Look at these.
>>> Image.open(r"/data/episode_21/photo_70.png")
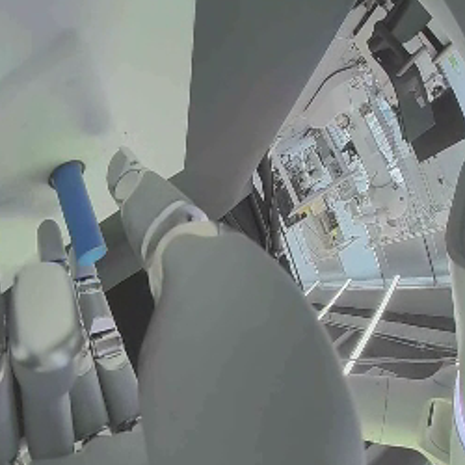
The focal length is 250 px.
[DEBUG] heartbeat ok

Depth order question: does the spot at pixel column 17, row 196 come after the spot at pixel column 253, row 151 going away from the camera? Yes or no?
no

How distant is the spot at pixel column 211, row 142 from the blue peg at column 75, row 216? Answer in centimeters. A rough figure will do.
around 15 cm

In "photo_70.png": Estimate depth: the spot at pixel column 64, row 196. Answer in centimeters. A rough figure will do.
around 11 cm

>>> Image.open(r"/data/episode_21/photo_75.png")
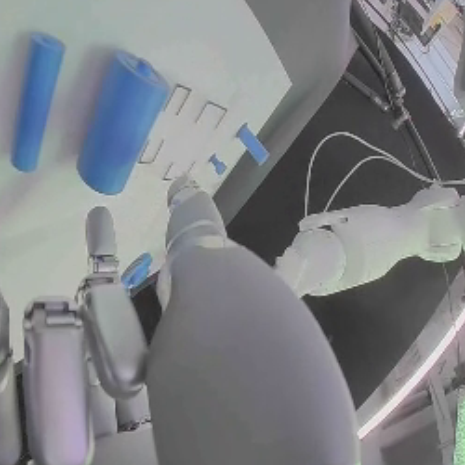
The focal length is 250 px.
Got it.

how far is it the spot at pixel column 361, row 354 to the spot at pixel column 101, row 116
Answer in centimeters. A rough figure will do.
around 122 cm

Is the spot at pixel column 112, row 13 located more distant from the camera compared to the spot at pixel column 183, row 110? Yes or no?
no

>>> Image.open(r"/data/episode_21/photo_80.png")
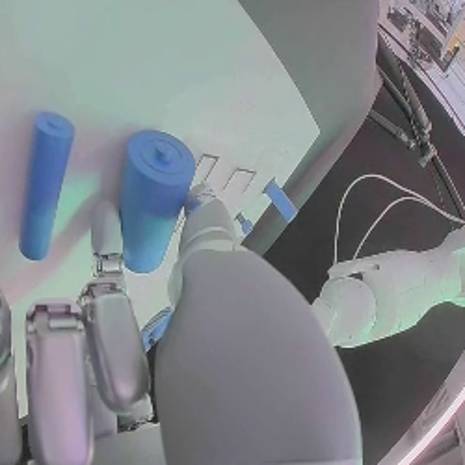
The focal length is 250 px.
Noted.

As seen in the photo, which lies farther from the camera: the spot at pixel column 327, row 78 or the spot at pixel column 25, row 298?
the spot at pixel column 327, row 78

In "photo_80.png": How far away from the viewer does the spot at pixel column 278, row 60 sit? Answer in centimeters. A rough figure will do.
around 17 cm

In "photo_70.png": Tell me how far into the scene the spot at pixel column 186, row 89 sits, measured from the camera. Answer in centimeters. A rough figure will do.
around 14 cm

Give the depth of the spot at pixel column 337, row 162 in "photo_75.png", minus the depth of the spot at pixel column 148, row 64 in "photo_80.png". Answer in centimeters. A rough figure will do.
70 cm

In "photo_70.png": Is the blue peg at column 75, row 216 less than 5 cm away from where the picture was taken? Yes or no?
no

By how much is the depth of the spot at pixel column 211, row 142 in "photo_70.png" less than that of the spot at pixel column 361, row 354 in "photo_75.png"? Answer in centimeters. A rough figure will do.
80 cm

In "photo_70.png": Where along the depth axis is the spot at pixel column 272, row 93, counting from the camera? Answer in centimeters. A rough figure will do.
around 23 cm

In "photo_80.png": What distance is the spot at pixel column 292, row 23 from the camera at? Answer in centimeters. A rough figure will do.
around 16 cm

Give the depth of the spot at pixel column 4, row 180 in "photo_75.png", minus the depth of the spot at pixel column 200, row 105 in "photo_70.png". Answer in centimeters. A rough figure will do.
-8 cm

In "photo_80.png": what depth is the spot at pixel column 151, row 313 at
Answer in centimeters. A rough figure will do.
around 32 cm

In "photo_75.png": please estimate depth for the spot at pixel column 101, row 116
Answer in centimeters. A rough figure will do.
around 11 cm

